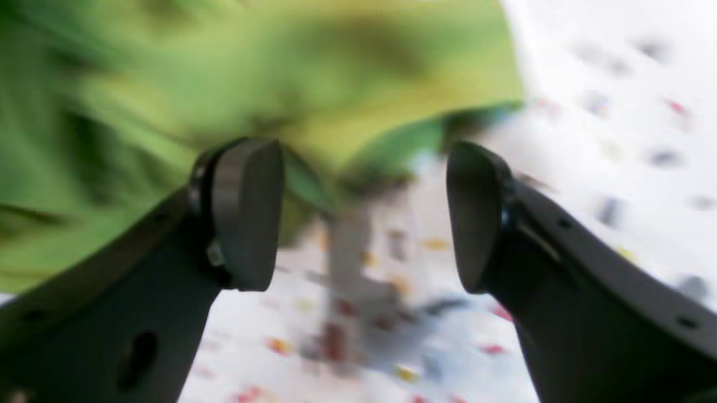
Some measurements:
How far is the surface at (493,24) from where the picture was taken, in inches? The depth is 5 in.
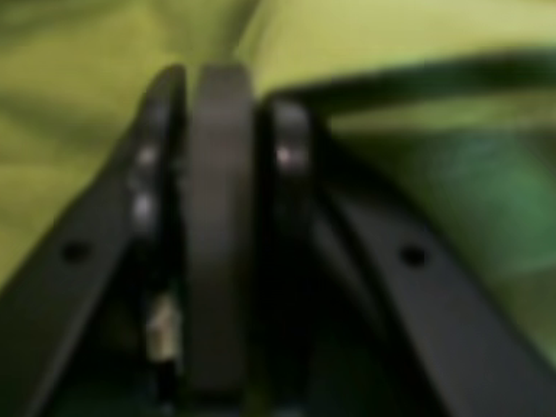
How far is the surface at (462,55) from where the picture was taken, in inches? The depth is 4 in.
